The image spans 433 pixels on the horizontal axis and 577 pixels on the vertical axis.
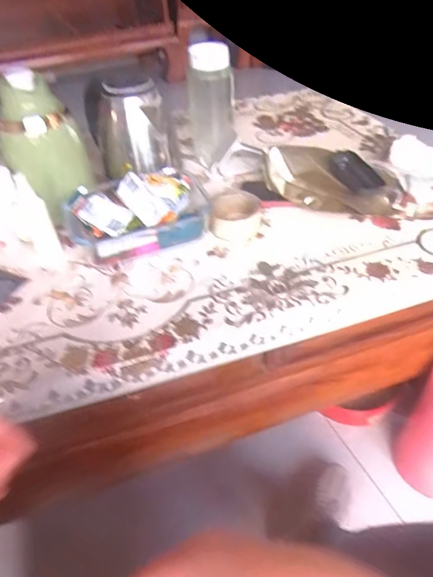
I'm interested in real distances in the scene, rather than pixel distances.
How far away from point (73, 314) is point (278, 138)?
647mm

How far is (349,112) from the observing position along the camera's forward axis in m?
1.02

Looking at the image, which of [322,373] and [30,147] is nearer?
[30,147]

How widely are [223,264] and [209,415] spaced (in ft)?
0.82

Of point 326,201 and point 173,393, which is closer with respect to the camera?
point 173,393

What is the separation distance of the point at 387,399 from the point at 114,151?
2.644ft

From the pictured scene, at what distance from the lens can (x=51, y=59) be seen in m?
2.38

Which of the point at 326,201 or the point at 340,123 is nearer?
the point at 326,201

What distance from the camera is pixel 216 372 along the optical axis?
63.2 cm

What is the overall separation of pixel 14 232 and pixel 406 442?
85.1cm

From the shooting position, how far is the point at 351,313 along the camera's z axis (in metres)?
0.57

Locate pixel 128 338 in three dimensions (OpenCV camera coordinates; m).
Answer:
(-0.113, 0.064, 0.523)

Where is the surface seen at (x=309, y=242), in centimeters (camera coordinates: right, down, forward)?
(14.7, -7.2, 64.6)

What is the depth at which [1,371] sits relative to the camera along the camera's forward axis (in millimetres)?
491

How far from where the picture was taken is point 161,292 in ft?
1.90

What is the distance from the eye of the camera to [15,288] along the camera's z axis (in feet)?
1.98

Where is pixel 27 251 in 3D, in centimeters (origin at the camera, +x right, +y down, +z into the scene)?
(-31.8, -6.2, 68.6)

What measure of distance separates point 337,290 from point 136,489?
0.48 metres

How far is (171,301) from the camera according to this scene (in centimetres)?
56.7

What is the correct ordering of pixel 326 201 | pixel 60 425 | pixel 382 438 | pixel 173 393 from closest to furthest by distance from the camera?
1. pixel 60 425
2. pixel 173 393
3. pixel 326 201
4. pixel 382 438

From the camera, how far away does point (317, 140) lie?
931 millimetres

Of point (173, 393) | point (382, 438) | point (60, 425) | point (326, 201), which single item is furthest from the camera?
point (382, 438)

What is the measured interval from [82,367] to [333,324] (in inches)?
13.30
